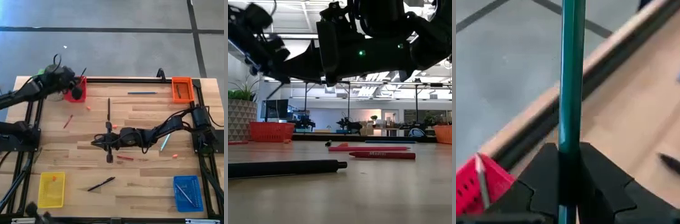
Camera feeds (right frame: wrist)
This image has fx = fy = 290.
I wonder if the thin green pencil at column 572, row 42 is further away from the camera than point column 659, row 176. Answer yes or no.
no
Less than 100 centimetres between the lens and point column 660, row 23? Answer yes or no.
yes
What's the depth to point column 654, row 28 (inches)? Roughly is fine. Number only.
17
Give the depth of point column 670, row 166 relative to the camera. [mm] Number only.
311
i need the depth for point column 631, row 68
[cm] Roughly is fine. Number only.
39
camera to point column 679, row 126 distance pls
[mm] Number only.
340
